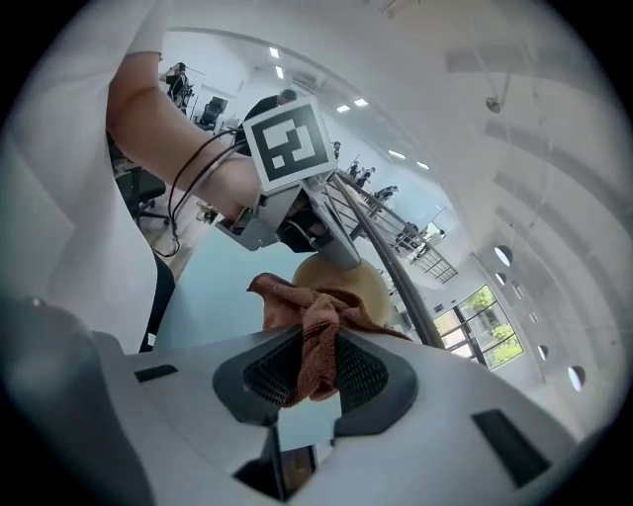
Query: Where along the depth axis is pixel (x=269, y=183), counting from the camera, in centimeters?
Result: 11.2
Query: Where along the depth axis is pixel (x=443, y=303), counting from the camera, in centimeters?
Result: 535.5
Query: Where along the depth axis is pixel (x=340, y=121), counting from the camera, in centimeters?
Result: 432.5
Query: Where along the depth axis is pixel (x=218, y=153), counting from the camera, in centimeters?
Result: 11.9
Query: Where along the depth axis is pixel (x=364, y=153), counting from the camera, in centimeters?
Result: 486.5
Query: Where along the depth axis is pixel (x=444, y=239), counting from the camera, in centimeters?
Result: 423.8
